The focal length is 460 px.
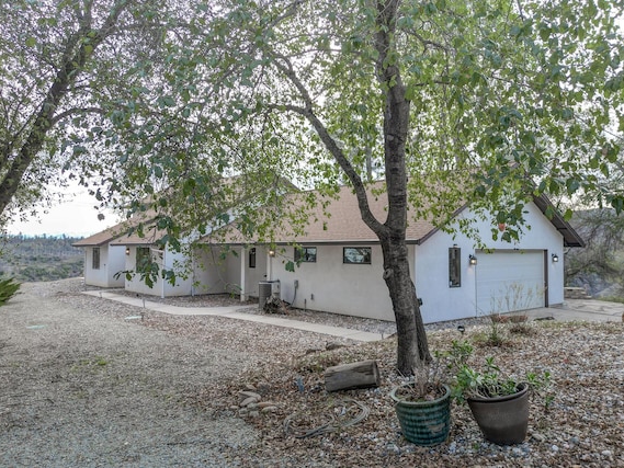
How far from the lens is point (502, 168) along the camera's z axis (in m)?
3.44

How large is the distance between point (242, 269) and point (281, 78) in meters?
10.5

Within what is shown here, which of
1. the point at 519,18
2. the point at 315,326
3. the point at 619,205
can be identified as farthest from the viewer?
the point at 315,326

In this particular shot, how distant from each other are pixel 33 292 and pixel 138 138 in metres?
21.0

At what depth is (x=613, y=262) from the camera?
21.2 meters

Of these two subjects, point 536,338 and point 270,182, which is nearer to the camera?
point 270,182

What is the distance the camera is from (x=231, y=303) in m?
16.5

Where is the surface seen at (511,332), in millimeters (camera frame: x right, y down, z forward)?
(3375, 1670, 7823)

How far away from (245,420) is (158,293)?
14.2m

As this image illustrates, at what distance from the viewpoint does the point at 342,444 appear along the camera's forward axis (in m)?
4.10

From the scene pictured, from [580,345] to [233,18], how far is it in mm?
6347

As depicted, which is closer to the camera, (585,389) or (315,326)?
(585,389)

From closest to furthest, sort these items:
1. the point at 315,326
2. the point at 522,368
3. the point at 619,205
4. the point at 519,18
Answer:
the point at 619,205 → the point at 519,18 → the point at 522,368 → the point at 315,326

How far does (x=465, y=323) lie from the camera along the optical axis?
1208 cm

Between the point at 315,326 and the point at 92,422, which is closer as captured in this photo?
the point at 92,422

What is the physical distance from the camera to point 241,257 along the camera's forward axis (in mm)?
17076

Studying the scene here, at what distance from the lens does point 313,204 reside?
676cm

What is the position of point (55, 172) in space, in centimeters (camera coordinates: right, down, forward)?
(-408, -98, 725)

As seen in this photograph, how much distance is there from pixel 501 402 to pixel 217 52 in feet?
13.6

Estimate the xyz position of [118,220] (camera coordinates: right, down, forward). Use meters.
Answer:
(-3.66, -0.25, 8.67)

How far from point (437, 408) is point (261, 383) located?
2866mm

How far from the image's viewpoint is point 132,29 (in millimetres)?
5736

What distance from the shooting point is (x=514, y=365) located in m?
5.81
